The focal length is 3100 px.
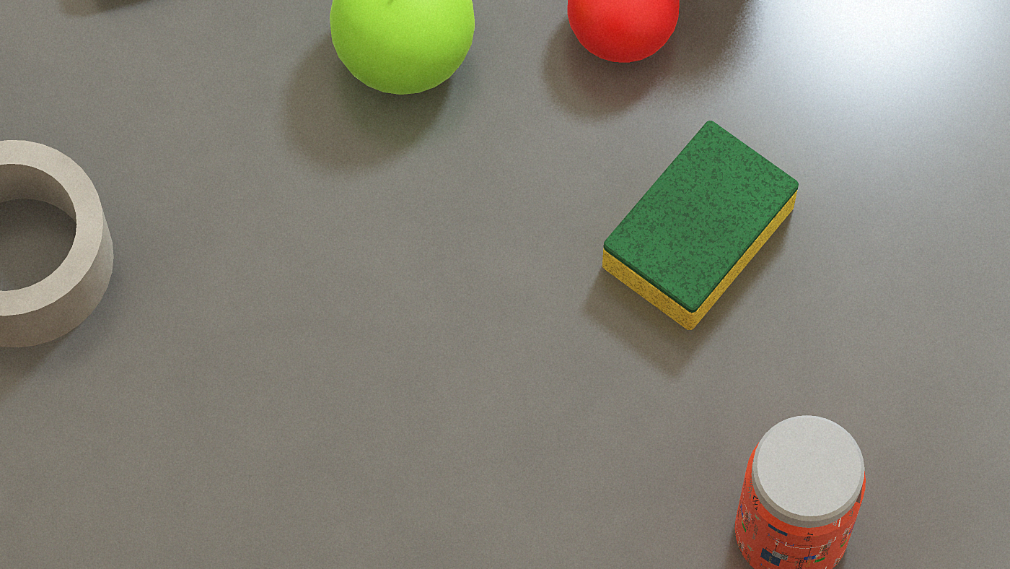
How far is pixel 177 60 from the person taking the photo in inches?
70.64

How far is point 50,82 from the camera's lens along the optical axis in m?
1.789

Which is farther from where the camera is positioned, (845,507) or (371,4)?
(371,4)

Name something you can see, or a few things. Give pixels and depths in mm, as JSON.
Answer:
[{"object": "sponge", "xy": [699, 224], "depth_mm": 1718}]

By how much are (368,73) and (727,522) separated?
32.2cm

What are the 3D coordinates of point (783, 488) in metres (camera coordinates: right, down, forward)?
(0.142, 0.104, 1.579)

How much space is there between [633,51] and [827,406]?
0.230 metres

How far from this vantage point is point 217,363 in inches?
67.86

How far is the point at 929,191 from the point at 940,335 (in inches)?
3.45

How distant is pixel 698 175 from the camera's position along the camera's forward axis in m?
1.729

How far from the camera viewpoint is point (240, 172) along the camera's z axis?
1.767 meters

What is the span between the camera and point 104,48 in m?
1.797

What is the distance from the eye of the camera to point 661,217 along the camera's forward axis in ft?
5.642

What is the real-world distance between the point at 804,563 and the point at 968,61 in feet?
1.105

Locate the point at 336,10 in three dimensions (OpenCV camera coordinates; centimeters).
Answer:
(-9.5, -15.4, 174.3)

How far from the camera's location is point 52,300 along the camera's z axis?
1.686m

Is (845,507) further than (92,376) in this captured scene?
No
